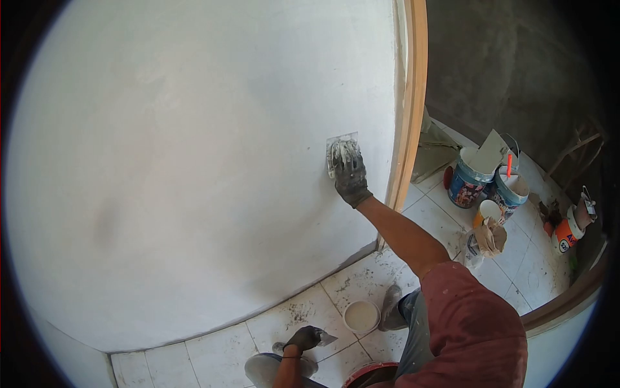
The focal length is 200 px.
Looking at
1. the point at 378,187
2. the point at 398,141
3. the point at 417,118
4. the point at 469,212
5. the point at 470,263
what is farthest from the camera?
the point at 469,212

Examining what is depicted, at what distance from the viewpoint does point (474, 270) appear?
2.703ft

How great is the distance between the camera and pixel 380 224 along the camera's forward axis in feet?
1.53

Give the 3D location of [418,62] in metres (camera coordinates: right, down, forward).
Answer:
(0.289, -0.350, 0.396)

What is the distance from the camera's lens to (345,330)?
0.82 m

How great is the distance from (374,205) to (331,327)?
2.420 ft

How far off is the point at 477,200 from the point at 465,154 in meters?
0.35

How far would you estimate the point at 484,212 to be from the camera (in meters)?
0.90

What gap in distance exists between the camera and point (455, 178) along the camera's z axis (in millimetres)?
1126

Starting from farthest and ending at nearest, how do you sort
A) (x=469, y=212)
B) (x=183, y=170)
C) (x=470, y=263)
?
1. (x=469, y=212)
2. (x=470, y=263)
3. (x=183, y=170)

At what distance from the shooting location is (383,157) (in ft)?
2.02

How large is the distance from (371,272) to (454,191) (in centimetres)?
83.8

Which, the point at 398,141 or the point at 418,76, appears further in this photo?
the point at 398,141

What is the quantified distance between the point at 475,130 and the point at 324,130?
100.16 inches

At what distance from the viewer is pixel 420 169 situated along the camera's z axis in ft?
4.90

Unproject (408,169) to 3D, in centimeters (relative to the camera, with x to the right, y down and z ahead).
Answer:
(36.2, -8.2, 67.9)

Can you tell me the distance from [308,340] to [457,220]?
4.099 feet

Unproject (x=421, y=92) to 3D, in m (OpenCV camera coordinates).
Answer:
(0.321, -0.290, 0.467)

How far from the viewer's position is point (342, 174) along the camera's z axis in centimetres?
49.9

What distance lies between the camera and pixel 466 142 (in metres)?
1.76

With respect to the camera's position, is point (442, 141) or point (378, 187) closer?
point (378, 187)

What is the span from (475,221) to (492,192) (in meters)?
0.31

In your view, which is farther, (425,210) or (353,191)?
(425,210)
